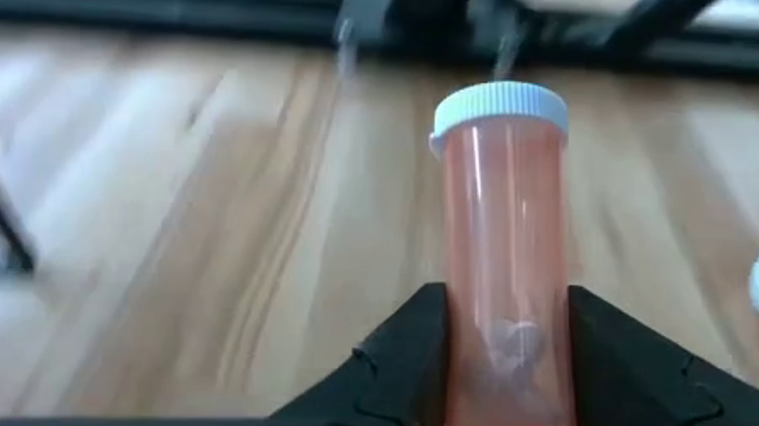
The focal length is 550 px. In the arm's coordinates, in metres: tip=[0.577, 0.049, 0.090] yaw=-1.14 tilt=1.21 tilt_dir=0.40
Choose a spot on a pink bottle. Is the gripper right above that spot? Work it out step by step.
Pink bottle: at (501, 274)
Spot straight below the gripper: (514, 312)
Offset right in the picture ≈ -0.005 m
Offset up in the picture ≈ -0.004 m
Picture right, in the arm's axes = (cos(yaw), sin(yaw)) = (cos(-1.14), sin(-1.14)) = (0.418, -0.909)
Picture up, in the arm's axes = (-sin(yaw), cos(yaw)) = (0.909, 0.418)
Move = offset right × picture right + offset up × picture up = -0.005 × (0.418, -0.909) + (-0.004) × (0.909, 0.418) = (-0.006, 0.003) m
Target = tip + move = (0.577, 0.049) + (-0.006, 0.003) = (0.571, 0.052) m
Length of the move = √((-0.006)² + 0.003²) = 0.007 m
Lined up (within 0.02 m)? 0.007 < 0.02, so yes
